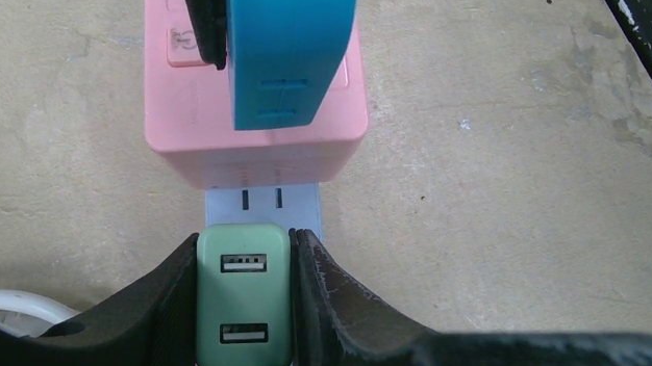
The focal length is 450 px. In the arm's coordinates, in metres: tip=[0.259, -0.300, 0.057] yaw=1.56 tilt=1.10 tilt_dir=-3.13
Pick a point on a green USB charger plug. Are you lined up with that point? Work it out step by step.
Green USB charger plug: at (243, 323)
Going straight down, the gripper lands at: (254, 239)
Gap right in the image: about -0.001 m
Gap up in the image: about -0.025 m
Image right, in the arm's axes = (cos(yaw), sin(yaw)) = (cos(1.56), sin(1.56)) = (0.011, 1.000)
Image up, in the arm's axes = (-sin(yaw), cos(yaw)) = (-1.000, 0.011)
Move = gap right * image right + gap up * image up = -0.001 * (0.011, 1.000) + (-0.025) * (-1.000, 0.011) = (0.025, -0.001) m
Target = tip + move = (0.259, -0.300) + (0.025, -0.001) = (0.284, -0.301) m
Distance to move = sqrt(0.025^2 + (-0.001)^2) = 0.025 m
Lined up (within 0.02 m)? 0.025 >= 0.02, so no
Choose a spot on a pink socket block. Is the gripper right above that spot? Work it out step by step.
Pink socket block: at (224, 157)
Going straight down, the gripper lands at: (254, 239)
Gap right in the image: about -0.006 m
Gap up in the image: about 0.019 m
Image right, in the arm's axes = (cos(yaw), sin(yaw)) = (cos(1.56), sin(1.56)) = (0.011, 1.000)
Image up, in the arm's axes = (-sin(yaw), cos(yaw)) = (-1.000, 0.011)
Move = gap right * image right + gap up * image up = -0.006 * (0.011, 1.000) + 0.019 * (-1.000, 0.011) = (-0.019, -0.006) m
Target = tip + move = (0.259, -0.300) + (-0.019, -0.006) = (0.240, -0.306) m
Distance to move = sqrt((-0.019)^2 + (-0.006)^2) = 0.01992 m
Lined up (within 0.02 m)? 0.01992 < 0.02, so yes
